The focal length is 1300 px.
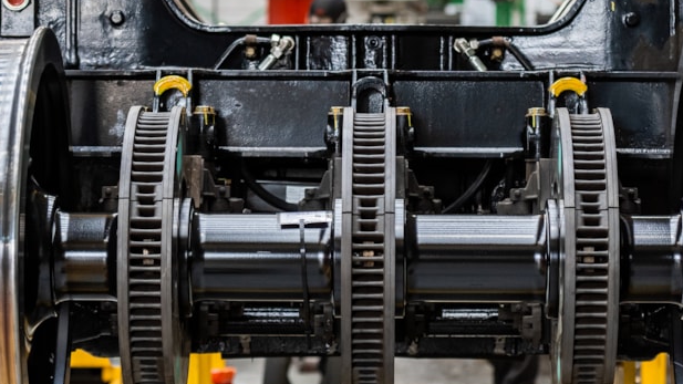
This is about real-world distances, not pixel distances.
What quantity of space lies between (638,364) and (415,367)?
1958 mm

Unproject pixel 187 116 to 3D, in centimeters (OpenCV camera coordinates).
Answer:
(-30, -15, 253)

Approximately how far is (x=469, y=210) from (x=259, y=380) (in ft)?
14.5

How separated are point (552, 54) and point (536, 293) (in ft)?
2.95

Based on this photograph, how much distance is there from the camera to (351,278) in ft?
7.37

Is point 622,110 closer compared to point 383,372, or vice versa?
point 383,372

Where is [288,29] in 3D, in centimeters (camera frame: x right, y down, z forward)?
(-12, -38, 305)

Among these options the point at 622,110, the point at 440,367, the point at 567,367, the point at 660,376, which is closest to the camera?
the point at 567,367

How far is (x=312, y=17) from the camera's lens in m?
5.53

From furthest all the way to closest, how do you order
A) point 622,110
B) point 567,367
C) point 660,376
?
point 660,376
point 622,110
point 567,367

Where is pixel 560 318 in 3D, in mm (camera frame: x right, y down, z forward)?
(386, 222, 2288)

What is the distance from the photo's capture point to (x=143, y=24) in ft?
10.1

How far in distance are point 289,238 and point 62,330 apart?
666 millimetres

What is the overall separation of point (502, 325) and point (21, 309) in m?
0.98

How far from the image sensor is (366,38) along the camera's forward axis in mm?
3080

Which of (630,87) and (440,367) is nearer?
(630,87)

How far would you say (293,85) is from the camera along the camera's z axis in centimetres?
280

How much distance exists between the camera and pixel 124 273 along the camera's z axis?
89.2 inches

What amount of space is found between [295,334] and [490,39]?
923 millimetres

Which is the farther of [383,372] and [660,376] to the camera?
[660,376]

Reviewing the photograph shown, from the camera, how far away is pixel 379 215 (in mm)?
2264

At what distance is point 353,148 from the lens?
7.77 ft

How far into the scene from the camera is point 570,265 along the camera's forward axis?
223cm
